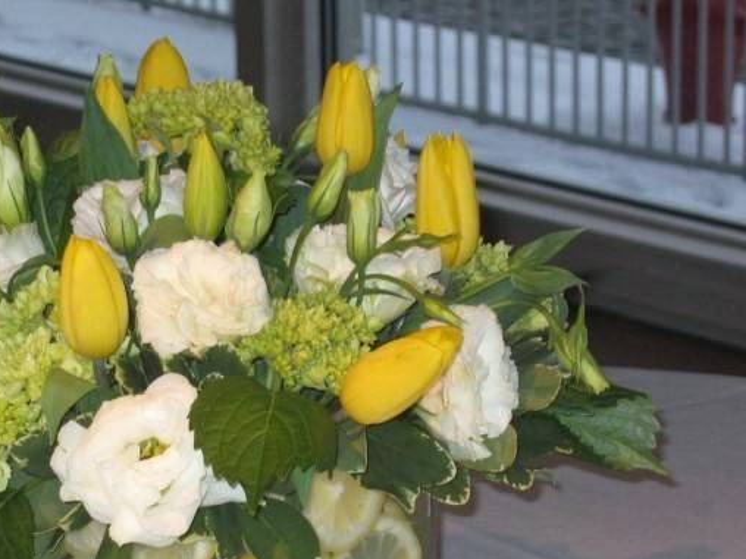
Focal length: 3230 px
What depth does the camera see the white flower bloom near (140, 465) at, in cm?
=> 130.7 cm
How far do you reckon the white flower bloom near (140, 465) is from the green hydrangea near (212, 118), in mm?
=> 241 mm
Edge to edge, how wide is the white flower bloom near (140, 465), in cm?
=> 7.9 cm
